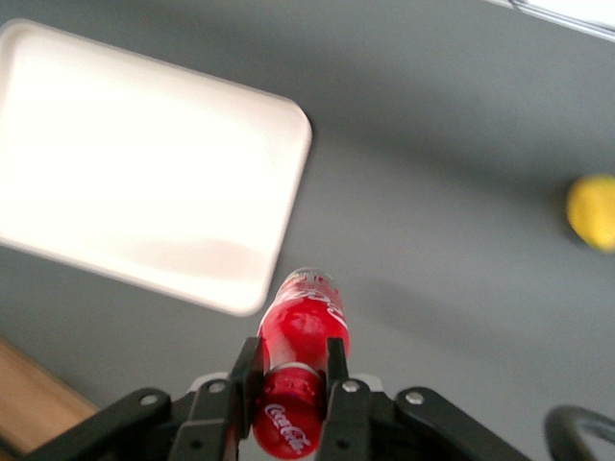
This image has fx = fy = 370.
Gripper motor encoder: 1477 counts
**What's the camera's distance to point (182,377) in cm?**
approximately 49.8 cm

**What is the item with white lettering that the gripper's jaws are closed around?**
It is a small red Coca-Cola bottle.

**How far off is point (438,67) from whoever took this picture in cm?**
approximately 42.6 cm

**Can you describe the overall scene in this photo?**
A black two-fingered gripper holds a red bottle above a plain grey surface. A white rectangular tray with rounded corners lies at the upper left, and a yellow rounded object sits near the right edge. A bit of wood-coloured material shows at the lower left.

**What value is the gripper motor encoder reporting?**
The gripper motor encoder reports 1477 counts.

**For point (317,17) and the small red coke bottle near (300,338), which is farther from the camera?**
point (317,17)

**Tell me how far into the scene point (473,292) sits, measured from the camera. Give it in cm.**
approximately 46.8 cm

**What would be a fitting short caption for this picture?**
Gripper holding a Coke bottle near a white tray

